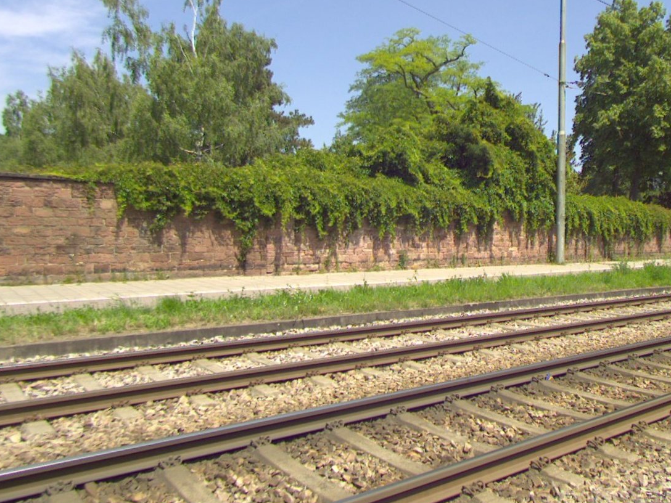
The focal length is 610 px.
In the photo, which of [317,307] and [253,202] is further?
[253,202]

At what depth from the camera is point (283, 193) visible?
15.1 meters

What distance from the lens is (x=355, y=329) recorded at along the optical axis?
28.9ft

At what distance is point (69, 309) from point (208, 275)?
6.14 m

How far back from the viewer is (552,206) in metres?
22.4

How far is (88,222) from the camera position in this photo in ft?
43.5

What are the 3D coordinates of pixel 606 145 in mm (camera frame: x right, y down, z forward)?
(16629, -6250, 35900)

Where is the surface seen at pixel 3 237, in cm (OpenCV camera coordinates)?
(-631, -27, 1247)

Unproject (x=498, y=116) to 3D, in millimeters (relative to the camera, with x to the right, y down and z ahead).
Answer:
(5849, -4677, 21398)

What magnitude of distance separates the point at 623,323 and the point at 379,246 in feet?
28.4

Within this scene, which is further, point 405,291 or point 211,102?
point 211,102

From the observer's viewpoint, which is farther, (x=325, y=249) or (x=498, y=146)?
(x=498, y=146)

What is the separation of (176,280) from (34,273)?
2.73 meters

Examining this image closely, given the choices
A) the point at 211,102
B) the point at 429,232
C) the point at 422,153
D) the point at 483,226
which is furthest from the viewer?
the point at 211,102

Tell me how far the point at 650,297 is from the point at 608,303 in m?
1.77

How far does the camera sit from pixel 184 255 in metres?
14.4

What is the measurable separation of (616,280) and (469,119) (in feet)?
27.7

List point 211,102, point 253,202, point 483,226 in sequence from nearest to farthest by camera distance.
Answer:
point 253,202 < point 483,226 < point 211,102

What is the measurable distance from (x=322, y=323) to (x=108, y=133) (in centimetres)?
3637

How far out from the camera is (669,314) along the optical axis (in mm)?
10825

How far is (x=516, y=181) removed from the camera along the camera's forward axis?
21.0m

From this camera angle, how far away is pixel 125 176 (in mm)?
13517

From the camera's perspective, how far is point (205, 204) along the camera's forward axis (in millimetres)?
14479
